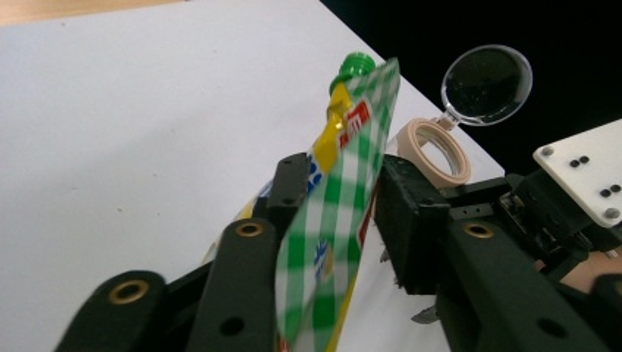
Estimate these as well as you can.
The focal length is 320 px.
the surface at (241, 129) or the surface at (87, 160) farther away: the surface at (241, 129)
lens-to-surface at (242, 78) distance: 14.8 in
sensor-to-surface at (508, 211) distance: 8.8 in
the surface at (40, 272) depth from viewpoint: 7.5 in
